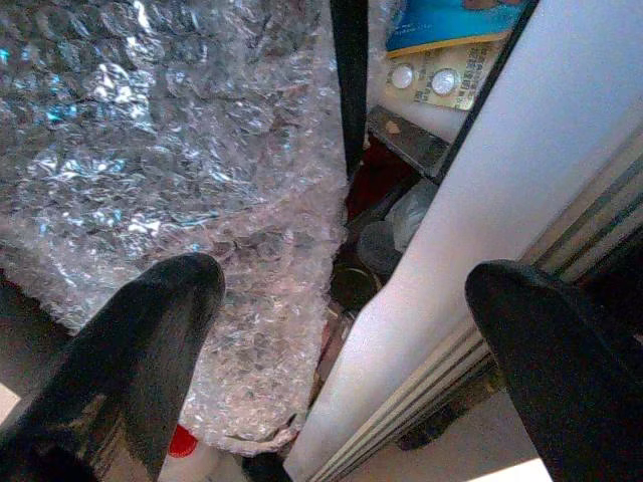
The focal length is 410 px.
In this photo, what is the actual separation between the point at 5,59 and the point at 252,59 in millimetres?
58

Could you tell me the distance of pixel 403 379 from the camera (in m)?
0.190

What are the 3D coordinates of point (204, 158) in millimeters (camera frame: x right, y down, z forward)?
(-31, -21, 108)

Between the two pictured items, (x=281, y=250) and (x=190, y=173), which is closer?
(x=190, y=173)

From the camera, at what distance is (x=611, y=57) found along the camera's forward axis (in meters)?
0.081

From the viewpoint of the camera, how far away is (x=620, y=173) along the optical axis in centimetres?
8.9

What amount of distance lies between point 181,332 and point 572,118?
0.096m

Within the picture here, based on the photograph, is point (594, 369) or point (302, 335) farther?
point (302, 335)

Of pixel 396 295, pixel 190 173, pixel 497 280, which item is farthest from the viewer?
pixel 396 295

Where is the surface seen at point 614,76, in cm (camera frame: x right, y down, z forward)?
(5.9, -3.3, 8.1)

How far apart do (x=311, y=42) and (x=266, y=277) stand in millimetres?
76

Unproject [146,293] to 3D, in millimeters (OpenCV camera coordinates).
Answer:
(-32, 10, 73)

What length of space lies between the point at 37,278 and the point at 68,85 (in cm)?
7.9

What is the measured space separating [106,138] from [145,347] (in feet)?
0.214

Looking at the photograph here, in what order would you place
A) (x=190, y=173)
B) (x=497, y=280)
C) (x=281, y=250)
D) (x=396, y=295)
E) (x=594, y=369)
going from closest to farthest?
(x=594, y=369), (x=497, y=280), (x=190, y=173), (x=281, y=250), (x=396, y=295)

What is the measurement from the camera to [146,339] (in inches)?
2.53

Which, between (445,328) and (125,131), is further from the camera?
(445,328)

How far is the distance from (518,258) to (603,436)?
2.29 inches

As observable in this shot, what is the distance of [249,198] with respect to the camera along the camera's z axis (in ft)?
0.381

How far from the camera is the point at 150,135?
0.342 feet

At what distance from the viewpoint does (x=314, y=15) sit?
0.098 metres

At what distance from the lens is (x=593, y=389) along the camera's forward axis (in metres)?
0.065

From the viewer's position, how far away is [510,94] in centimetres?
9.9
